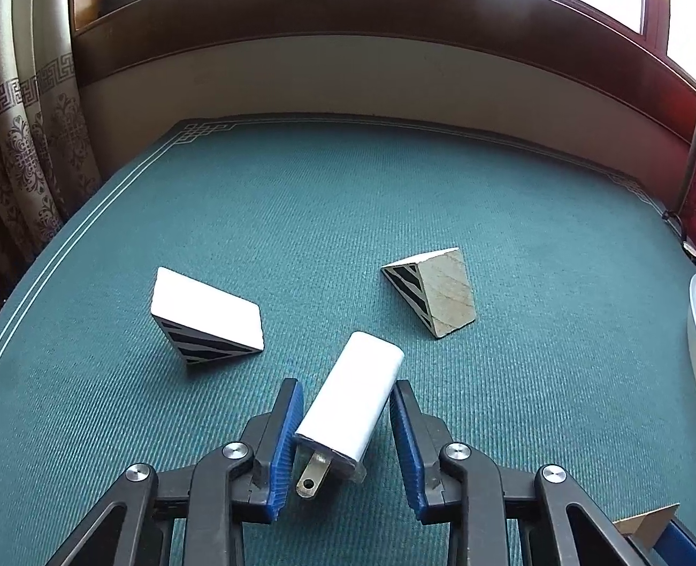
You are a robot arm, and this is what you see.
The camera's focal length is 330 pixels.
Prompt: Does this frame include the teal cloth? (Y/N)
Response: Y

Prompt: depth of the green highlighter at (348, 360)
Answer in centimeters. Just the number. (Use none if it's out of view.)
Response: none

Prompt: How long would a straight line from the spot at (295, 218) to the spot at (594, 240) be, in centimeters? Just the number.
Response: 26.7

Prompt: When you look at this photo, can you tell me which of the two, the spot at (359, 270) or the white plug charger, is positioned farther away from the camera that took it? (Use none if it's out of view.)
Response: spot at (359, 270)

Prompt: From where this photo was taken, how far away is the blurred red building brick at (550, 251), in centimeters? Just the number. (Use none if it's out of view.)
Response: none

